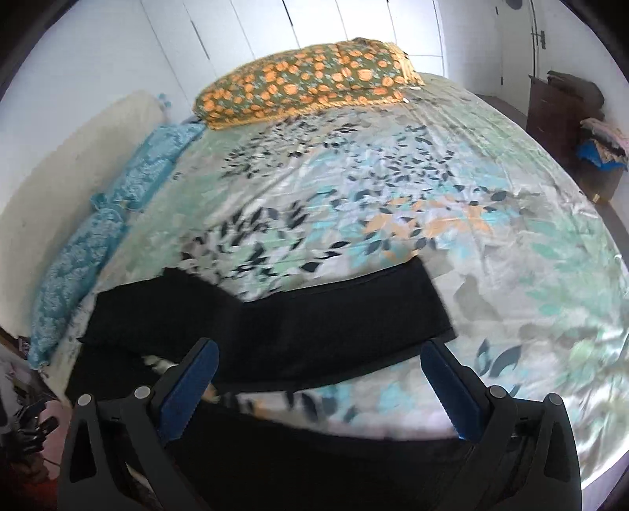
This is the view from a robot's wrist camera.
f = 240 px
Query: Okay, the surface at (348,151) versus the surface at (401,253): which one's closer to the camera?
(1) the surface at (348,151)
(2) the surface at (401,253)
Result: 2
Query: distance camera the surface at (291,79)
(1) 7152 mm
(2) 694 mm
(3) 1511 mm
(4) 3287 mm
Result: 2
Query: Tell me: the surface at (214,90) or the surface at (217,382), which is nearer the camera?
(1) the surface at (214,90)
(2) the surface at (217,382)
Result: 2
